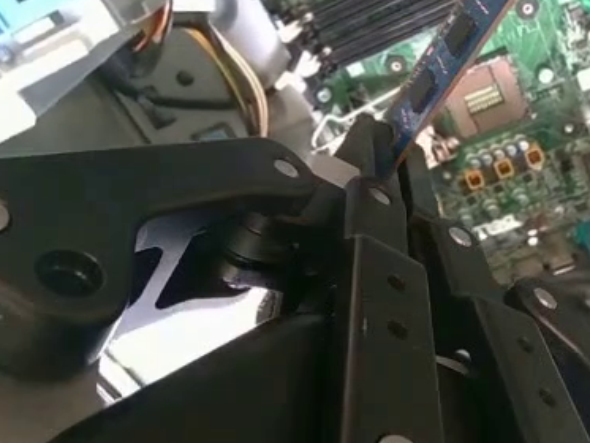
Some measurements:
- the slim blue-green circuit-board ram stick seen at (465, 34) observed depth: 0.132m.
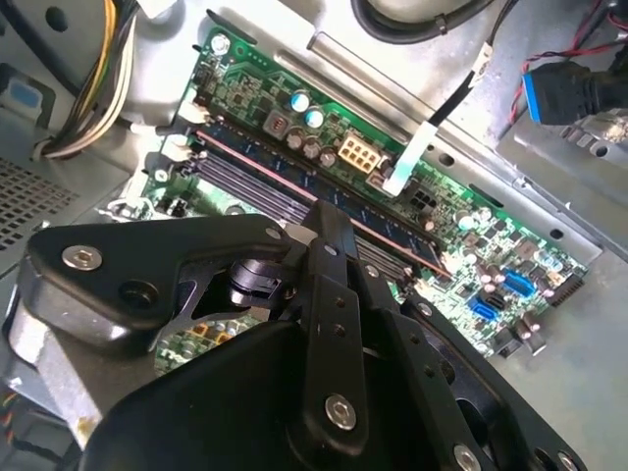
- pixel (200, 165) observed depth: 0.196m.
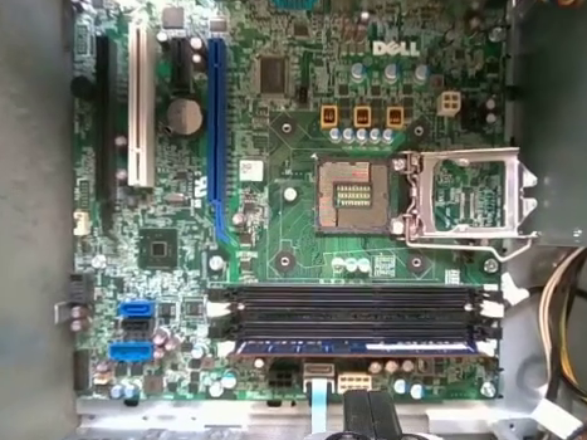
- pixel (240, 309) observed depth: 0.279m.
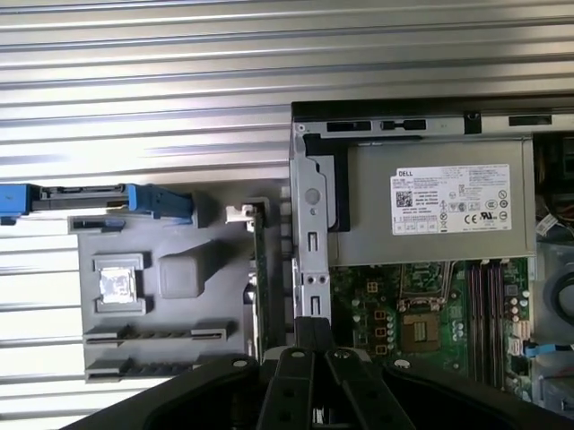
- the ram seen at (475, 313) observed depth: 0.365m.
